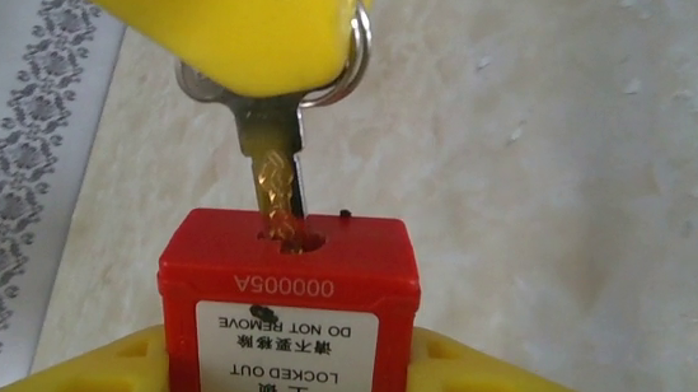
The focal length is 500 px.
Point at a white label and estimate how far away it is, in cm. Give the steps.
Pixel: (286, 372)
Edge pixels: (200, 376), (370, 389)
Apparent span = sqrt((370 - 200)**2 + (389 - 376)**2) = 170 px
Physical span ~ 2.6 cm
Distance = focal length * physical span / apparent span = 500 * 2.6 / 170 = 7.6 cm
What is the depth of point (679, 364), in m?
0.191
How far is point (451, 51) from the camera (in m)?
0.305
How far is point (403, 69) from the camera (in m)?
0.327
